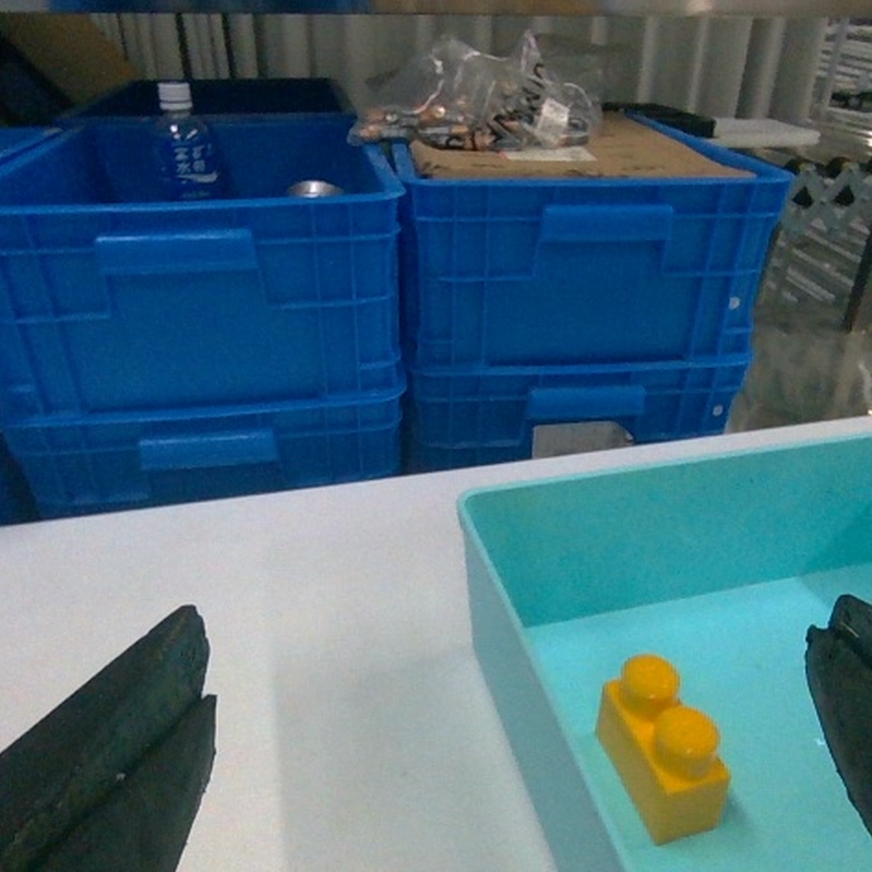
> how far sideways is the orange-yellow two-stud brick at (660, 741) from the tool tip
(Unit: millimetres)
right by 77 mm
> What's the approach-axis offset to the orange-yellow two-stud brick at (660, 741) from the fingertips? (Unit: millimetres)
about 128 mm
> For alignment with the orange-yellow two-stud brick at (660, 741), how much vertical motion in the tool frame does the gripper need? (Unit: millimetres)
down by 192 mm
